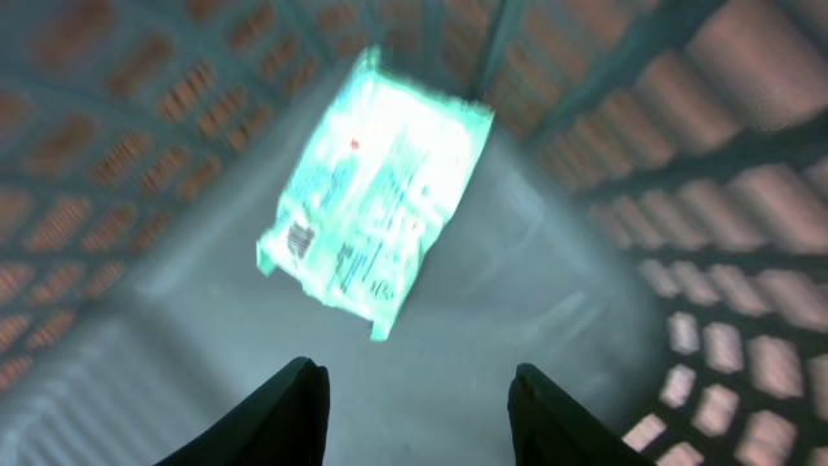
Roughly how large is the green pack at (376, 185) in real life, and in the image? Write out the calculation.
Physical size ≈ 11.6 cm
Endpoints: (316, 298), (427, 90)
Size in the image = sqrt((427 - 316)^2 + (298 - 90)^2) = 236 px
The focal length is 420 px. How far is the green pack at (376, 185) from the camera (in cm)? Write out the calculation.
Depth = focal length * physical size / size in the image = 420 * 11.6 / 236 = 20.6 cm
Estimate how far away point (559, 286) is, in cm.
22.3
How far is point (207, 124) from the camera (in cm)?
17.9
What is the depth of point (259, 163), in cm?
22.2
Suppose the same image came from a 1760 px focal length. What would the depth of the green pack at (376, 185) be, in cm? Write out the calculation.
Depth = focal length * physical size / size in the image = 1760 * 11.6 / 236 = 86.5 cm
